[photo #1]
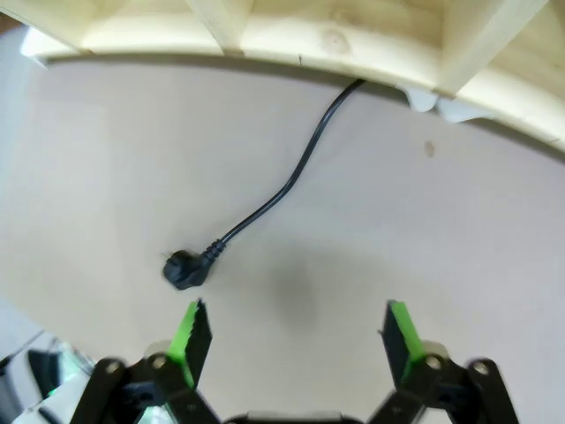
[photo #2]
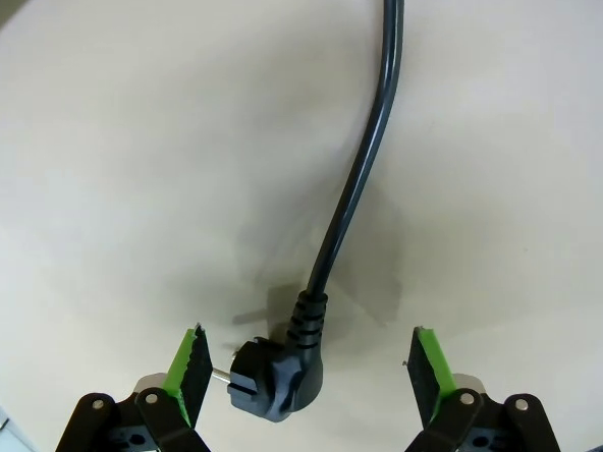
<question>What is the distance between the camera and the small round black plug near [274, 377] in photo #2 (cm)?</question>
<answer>Close to 14.5 cm.</answer>
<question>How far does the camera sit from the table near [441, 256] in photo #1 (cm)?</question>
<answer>About 28.9 cm from the camera.</answer>
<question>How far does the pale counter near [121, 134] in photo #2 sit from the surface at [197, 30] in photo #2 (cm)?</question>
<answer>That's roughly 5.6 cm.</answer>
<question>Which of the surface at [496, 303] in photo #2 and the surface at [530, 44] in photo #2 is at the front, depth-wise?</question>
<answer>The closer one is the surface at [530, 44] in photo #2.</answer>
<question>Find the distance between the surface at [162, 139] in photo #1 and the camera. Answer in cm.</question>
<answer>Close to 33.2 cm.</answer>
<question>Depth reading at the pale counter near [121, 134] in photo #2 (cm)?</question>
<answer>About 14.3 cm.</answer>
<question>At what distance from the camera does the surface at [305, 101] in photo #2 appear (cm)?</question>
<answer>It's 12.8 cm away.</answer>
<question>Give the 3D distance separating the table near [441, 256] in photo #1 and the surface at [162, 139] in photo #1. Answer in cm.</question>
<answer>Approximately 32.1 cm.</answer>
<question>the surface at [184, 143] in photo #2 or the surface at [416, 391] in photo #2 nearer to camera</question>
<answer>The closer one is the surface at [416, 391] in photo #2.</answer>
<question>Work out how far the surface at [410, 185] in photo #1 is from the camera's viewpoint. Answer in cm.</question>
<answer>29.3 cm from the camera.</answer>
